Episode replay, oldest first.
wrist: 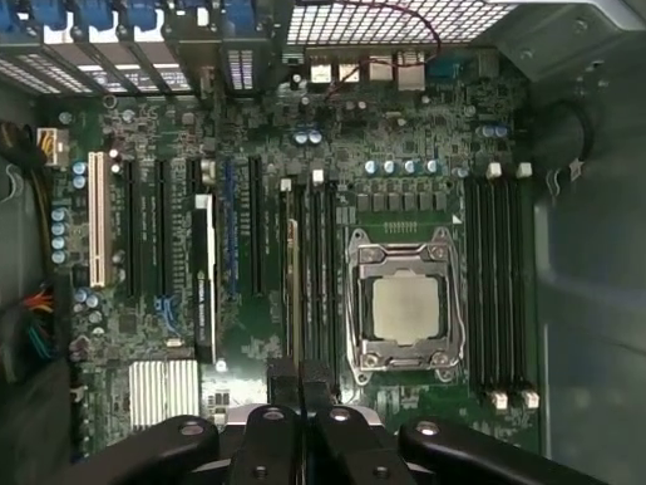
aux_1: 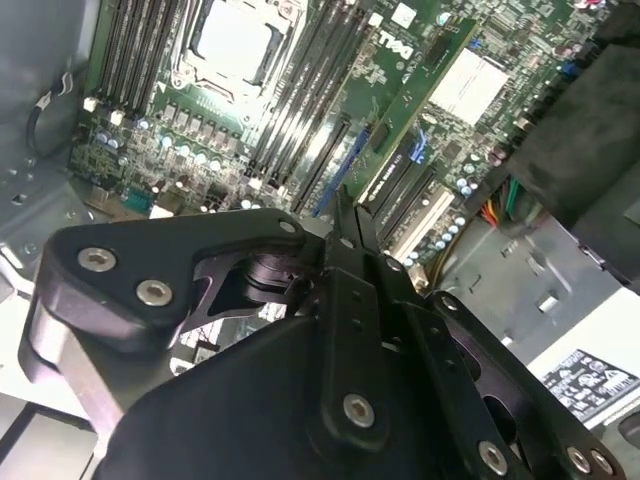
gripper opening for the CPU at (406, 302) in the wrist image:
0.04 metres
